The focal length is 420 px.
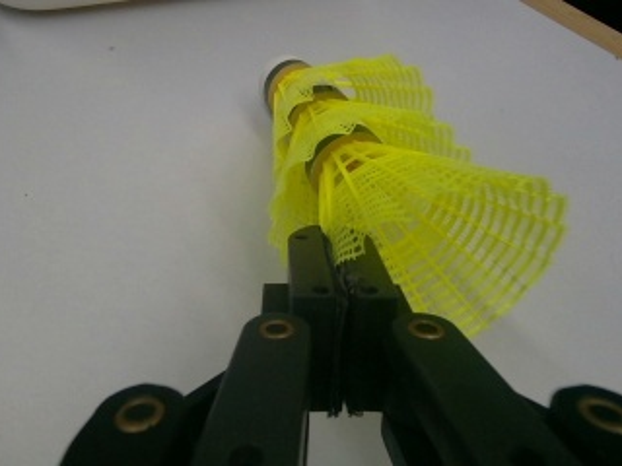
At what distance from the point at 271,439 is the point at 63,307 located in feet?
0.36

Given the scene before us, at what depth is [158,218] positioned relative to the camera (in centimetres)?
15.5

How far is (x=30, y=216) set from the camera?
0.15 meters

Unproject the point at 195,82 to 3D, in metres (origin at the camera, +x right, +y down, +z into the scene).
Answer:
(-0.058, -0.075, 0.207)

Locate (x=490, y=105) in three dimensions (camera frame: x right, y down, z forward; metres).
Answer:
(0.098, -0.070, 0.235)

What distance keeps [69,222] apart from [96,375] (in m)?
0.06

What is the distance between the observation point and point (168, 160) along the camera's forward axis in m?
0.17

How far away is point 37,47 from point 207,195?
130 mm

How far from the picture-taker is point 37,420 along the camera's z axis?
0.361ft

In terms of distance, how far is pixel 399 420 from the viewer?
0.07 m

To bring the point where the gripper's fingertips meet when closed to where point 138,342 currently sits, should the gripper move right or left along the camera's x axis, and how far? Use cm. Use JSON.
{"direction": "left", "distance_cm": 5.6}

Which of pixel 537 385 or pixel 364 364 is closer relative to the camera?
pixel 364 364

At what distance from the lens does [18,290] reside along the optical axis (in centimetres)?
13.0

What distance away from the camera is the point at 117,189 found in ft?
0.53

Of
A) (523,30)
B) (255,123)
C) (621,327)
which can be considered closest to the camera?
(621,327)

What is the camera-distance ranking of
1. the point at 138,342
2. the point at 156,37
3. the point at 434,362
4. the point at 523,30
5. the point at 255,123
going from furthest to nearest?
the point at 523,30, the point at 156,37, the point at 255,123, the point at 138,342, the point at 434,362

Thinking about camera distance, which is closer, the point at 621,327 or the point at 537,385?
the point at 537,385

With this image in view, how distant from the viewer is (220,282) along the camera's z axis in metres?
0.14

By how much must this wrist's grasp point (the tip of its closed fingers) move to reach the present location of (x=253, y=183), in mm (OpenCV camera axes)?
(-27, -27, 61)

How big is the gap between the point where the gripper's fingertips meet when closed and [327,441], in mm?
53

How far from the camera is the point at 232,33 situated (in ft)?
0.78

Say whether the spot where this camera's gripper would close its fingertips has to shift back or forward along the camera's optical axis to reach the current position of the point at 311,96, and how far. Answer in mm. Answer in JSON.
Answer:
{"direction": "forward", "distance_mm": 40}

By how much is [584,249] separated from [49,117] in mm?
235

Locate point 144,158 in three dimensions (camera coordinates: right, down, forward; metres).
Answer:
(-0.069, -0.031, 0.172)

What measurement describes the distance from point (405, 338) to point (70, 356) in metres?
0.10

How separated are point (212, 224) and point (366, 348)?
3.79 inches

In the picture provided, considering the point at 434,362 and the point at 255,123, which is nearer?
the point at 434,362
